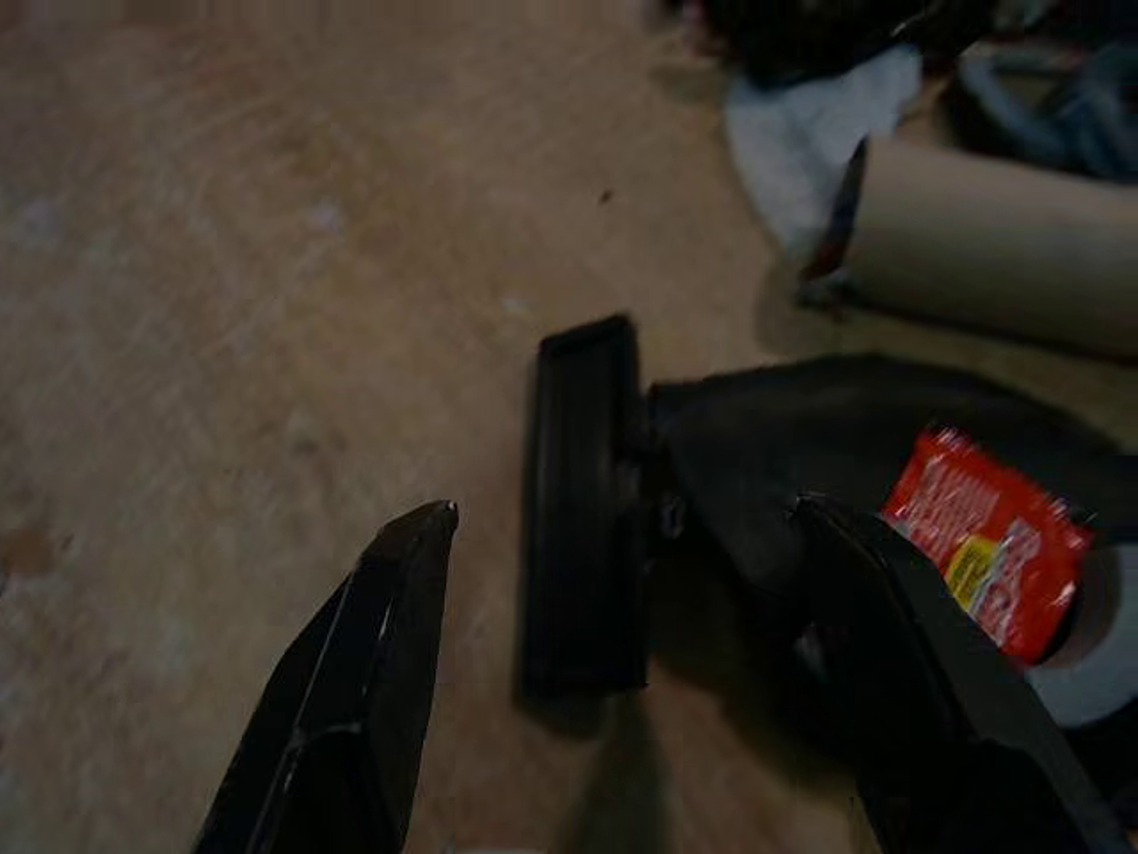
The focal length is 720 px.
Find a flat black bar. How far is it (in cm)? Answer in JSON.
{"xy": [585, 507], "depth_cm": 13.7}
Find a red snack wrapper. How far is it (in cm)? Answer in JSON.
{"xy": [982, 539], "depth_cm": 12.8}
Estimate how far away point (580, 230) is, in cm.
20.0
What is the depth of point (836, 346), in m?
0.180
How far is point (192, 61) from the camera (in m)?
0.227
